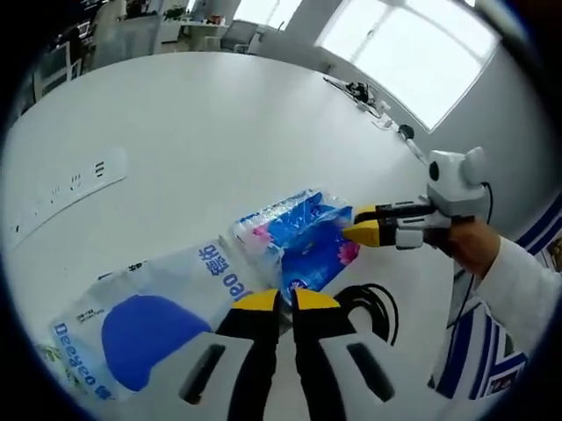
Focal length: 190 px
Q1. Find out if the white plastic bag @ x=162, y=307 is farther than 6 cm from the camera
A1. Yep.

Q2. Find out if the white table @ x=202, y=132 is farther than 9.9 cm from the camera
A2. Yep.

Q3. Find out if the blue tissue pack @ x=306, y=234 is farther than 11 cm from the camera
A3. Yep.

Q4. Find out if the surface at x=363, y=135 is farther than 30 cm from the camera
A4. Yep.

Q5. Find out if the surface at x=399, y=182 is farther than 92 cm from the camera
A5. Nope.

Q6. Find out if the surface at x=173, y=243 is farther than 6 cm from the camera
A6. Yep.

